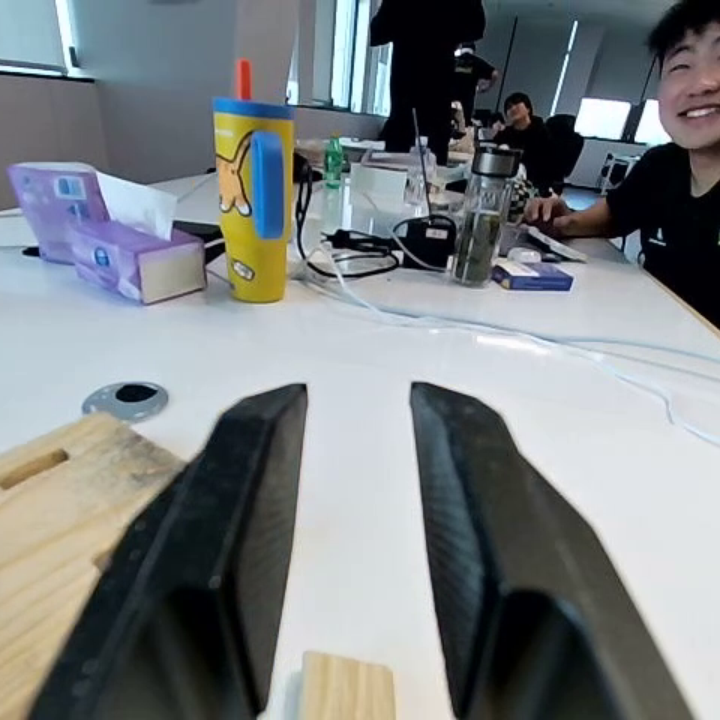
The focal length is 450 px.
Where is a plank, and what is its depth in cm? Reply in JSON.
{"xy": [344, 689], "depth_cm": 16.9}
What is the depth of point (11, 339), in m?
0.408
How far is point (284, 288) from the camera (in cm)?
56.9
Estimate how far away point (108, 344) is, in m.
0.417
